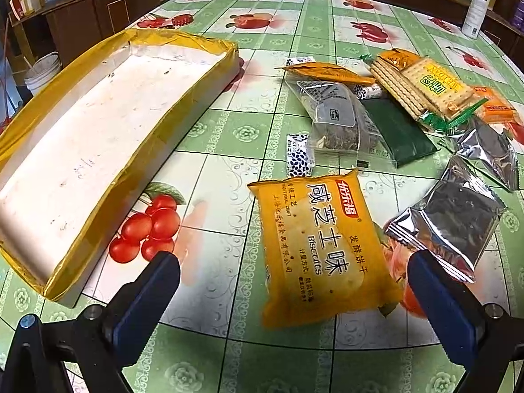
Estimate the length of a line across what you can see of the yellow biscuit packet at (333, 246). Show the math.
Real size ≈ 6.8 cm
Edge pixels: (264, 255), (380, 241)
Size in pixels = √((380 - 264)² + (255 - 241)²) = 117 px
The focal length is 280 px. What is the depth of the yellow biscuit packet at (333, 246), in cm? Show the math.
Depth = focal length · real size / size in pixels = 280 · 6.8 / 117 = 16.3 cm
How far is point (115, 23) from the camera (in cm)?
107.1
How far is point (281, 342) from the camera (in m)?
0.132
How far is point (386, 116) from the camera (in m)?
0.248
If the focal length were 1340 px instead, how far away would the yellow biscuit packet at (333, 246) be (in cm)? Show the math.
Depth = focal length · real size / size in pixels = 1340 · 6.8 / 117 = 77.9 cm
